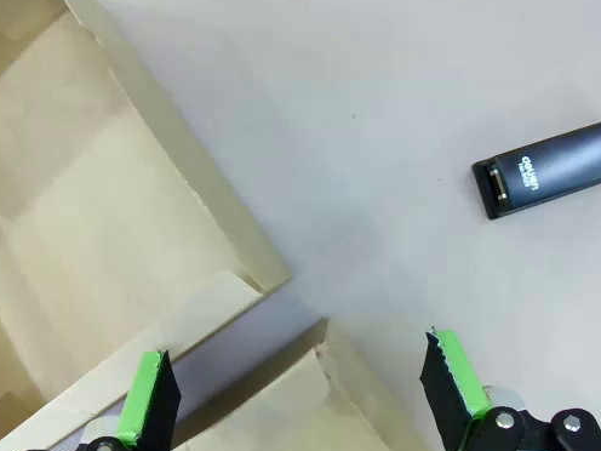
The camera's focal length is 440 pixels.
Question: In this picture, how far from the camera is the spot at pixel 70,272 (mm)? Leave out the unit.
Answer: 241

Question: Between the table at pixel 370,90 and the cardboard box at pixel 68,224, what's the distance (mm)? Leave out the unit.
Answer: 196

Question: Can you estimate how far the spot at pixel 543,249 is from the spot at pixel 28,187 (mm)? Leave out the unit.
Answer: 318

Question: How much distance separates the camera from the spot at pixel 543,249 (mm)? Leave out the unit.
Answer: 225

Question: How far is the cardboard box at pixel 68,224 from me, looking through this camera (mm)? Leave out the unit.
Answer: 244

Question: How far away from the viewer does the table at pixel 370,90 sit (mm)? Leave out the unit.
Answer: 239

